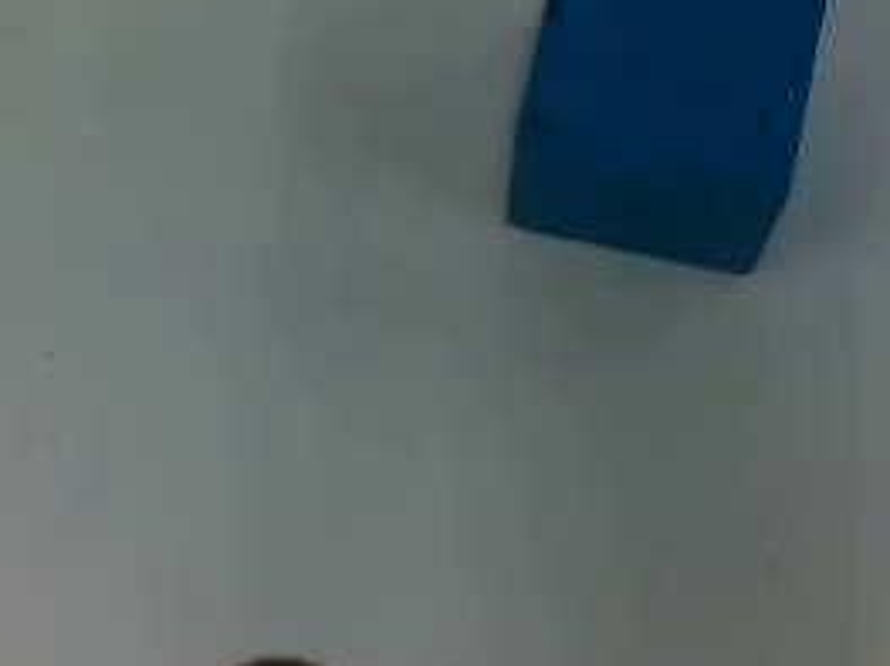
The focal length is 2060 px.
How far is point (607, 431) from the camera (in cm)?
39.9
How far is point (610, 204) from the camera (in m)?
0.386
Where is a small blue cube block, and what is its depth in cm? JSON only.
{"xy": [678, 35], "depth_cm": 37.0}
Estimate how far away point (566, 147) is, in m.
0.366
